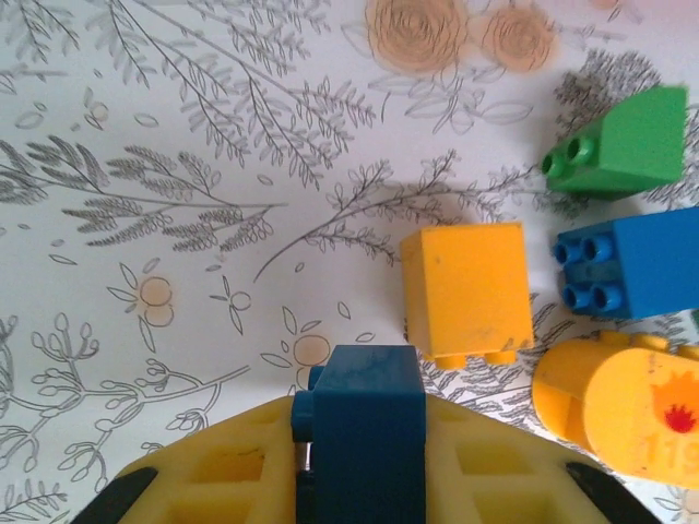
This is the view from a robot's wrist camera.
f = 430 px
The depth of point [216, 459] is 7.3 cm.
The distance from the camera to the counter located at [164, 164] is 15.2 cm.
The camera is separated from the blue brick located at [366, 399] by 7.4 cm.
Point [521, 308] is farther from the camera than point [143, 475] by 6.4 cm.
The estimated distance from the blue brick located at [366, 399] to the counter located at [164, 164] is 12.0 cm.
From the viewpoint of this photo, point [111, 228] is 14.8 cm away.
